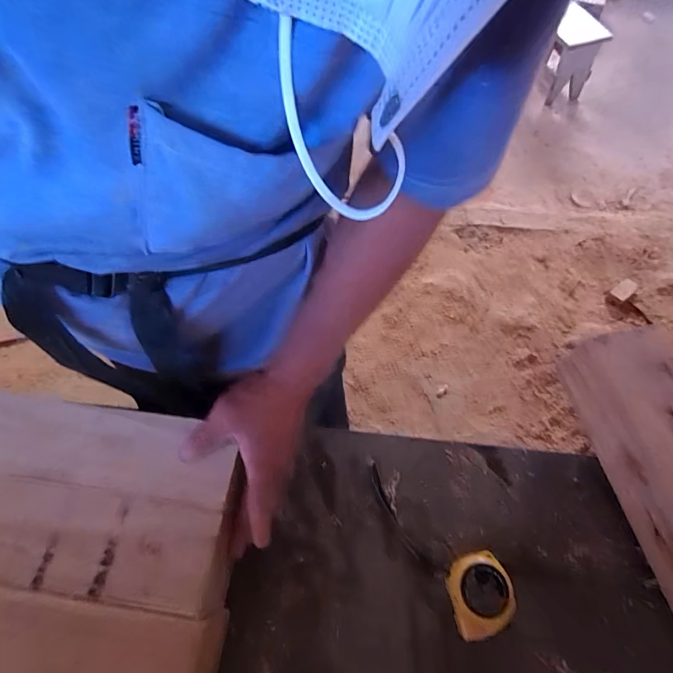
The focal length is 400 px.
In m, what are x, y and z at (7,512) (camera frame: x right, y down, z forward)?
(-0.289, 0.155, 0.349)

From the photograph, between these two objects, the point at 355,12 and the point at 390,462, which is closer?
the point at 355,12

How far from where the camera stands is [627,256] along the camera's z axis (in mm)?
1590

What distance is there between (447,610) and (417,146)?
0.402 m

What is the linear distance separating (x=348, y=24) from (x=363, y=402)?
46.65 inches

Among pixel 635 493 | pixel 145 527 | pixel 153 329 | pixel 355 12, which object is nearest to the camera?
pixel 355 12

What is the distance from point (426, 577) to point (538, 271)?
55.87 inches

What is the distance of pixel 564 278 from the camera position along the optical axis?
151.4 cm

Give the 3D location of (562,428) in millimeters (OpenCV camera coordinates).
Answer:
(697, 284, 1227)

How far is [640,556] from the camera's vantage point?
0.385 metres

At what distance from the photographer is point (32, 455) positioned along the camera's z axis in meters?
0.368

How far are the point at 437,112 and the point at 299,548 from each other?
0.400 meters

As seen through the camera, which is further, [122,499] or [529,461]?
[529,461]

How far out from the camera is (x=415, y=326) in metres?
1.373

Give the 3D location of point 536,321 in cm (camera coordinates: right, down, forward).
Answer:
(70.7, -5.4, 140.3)

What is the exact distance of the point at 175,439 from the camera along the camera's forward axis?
375 mm

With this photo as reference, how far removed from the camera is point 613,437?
1.320ft

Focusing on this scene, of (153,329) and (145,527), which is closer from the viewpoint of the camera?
(153,329)

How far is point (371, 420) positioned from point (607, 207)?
1426mm

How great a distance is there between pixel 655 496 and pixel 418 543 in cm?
22.1

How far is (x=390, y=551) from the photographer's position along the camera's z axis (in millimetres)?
393

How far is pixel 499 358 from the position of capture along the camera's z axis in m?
1.333

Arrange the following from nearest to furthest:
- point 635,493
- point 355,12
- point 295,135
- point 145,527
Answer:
point 355,12 < point 295,135 < point 145,527 < point 635,493
